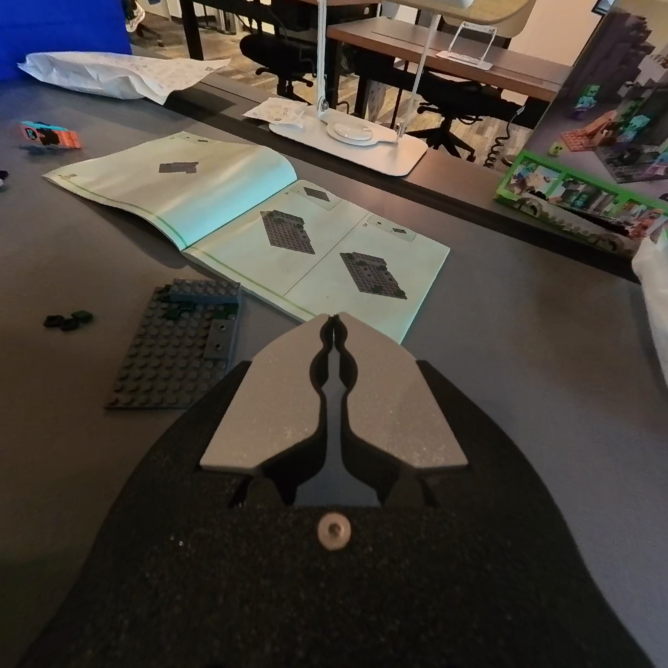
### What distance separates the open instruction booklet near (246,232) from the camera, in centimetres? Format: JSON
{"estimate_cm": 26.7}

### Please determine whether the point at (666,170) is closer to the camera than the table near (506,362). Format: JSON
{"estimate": false}

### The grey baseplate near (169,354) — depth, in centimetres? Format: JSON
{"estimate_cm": 18.3}

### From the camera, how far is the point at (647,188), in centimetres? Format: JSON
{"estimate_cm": 30.4}

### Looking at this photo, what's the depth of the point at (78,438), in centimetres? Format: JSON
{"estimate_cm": 15.2}

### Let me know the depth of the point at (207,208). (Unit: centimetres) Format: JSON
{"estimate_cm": 26.2}

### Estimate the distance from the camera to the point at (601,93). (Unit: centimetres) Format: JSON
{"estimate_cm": 28.8}

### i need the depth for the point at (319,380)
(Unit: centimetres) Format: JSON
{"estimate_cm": 10.5}

